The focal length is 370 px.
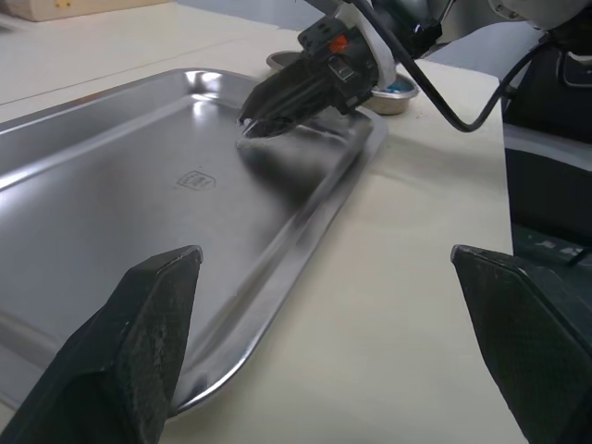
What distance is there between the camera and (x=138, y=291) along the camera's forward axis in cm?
6.8

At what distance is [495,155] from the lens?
0.333 metres

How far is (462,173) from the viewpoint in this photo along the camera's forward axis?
0.295m

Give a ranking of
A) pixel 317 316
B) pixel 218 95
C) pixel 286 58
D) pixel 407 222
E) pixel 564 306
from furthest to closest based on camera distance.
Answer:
pixel 286 58 > pixel 218 95 > pixel 407 222 > pixel 317 316 > pixel 564 306

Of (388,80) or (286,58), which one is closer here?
(388,80)

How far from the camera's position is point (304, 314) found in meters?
0.158

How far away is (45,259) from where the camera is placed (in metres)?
0.163

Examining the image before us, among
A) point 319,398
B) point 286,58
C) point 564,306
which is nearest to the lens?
point 564,306

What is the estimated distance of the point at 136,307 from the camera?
0.064 meters

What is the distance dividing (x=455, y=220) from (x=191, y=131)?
8.14 inches

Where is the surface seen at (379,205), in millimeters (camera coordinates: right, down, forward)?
(53, -10, 238)

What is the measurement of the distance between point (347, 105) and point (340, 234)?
10.9cm

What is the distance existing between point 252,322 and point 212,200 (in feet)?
0.346

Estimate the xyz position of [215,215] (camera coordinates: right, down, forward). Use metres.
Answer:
(-0.046, -0.003, 0.207)

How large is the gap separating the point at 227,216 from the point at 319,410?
0.381 feet

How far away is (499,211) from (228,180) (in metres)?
0.189

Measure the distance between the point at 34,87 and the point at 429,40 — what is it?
13.09 inches

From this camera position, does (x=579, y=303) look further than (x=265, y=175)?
No

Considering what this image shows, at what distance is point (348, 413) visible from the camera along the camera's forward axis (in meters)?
0.126

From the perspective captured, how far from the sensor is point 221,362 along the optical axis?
4.58 inches

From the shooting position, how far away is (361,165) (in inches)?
9.37

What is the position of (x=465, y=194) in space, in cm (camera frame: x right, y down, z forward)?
(12.4, -1.9, 26.7)

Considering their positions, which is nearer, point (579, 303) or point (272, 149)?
point (579, 303)
